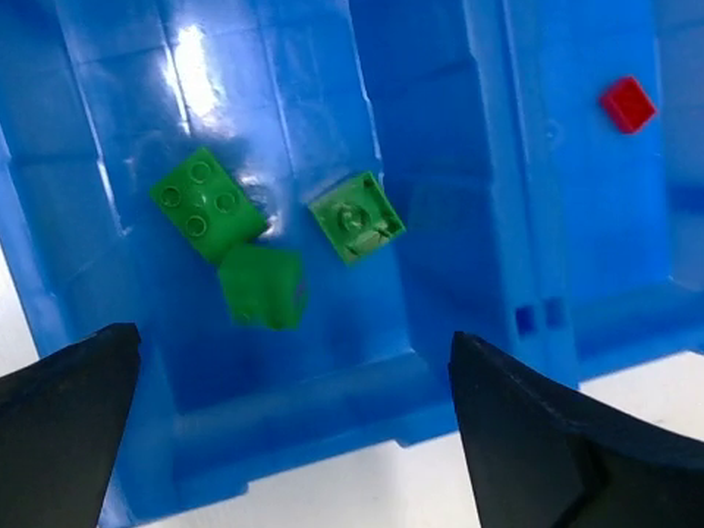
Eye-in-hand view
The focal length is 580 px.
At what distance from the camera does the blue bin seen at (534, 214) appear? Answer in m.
0.181 metres from the camera.

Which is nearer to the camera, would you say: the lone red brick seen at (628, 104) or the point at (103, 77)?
Going with the point at (103, 77).

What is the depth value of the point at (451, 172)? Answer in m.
I'd say 0.204 metres.

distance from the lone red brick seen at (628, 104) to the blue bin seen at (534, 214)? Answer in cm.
About 15.6 centimetres, straight-line.

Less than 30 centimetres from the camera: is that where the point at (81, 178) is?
Yep

